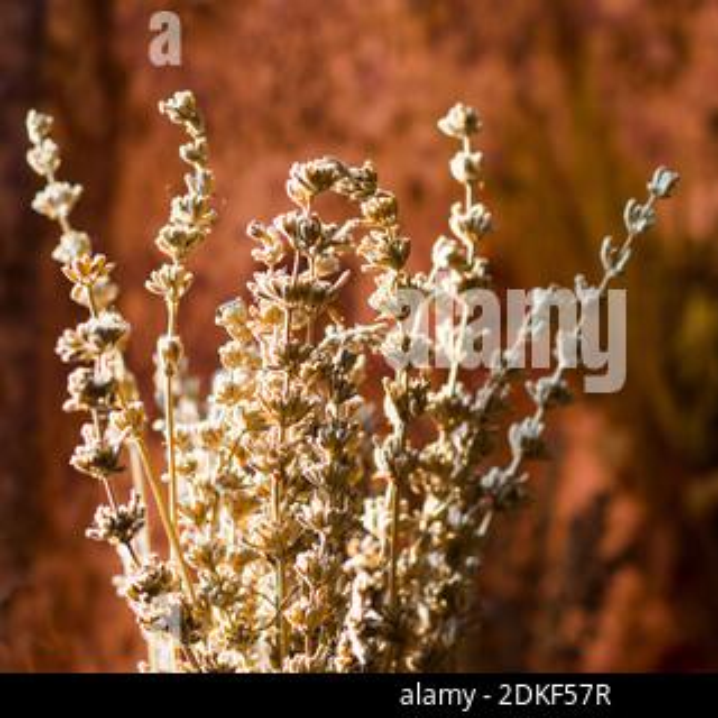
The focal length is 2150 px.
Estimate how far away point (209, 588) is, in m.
0.628
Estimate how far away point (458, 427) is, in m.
0.661
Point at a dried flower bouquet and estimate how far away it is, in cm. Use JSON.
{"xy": [301, 425], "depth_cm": 63.3}
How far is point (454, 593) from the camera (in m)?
0.660
